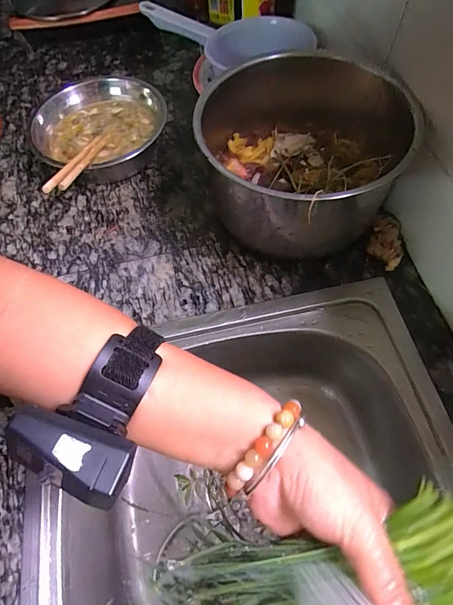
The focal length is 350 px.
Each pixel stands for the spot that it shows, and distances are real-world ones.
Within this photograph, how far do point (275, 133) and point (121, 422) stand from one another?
411 millimetres

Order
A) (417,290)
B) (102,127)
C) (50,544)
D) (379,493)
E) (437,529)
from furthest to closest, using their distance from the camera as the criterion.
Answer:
1. (102,127)
2. (417,290)
3. (50,544)
4. (379,493)
5. (437,529)

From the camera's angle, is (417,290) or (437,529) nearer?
(437,529)

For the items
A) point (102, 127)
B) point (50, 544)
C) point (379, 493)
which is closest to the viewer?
point (379, 493)

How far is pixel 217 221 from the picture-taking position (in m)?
0.475

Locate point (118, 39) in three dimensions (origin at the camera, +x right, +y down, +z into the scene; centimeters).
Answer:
(-20.3, -49.1, 66.1)

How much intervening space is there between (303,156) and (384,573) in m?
0.428

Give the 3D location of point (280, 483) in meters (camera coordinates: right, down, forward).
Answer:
(0.031, 0.102, 0.200)

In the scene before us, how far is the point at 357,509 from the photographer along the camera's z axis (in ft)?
0.600

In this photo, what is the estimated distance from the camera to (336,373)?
17.53 inches

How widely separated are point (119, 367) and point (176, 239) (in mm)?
293

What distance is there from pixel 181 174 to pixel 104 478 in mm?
439

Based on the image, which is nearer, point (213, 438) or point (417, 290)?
point (213, 438)

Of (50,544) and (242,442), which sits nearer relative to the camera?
(242,442)

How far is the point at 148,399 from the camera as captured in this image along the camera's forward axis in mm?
213

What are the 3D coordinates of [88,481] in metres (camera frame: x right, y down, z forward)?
(-0.071, 0.092, 0.183)

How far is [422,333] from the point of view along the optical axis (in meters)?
0.399

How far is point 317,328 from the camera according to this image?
40.6cm

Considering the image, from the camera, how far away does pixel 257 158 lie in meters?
0.464

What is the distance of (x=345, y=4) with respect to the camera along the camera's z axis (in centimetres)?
51.0

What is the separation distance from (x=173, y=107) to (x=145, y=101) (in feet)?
0.248

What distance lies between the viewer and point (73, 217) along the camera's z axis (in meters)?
0.499

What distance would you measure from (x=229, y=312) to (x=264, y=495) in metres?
0.236
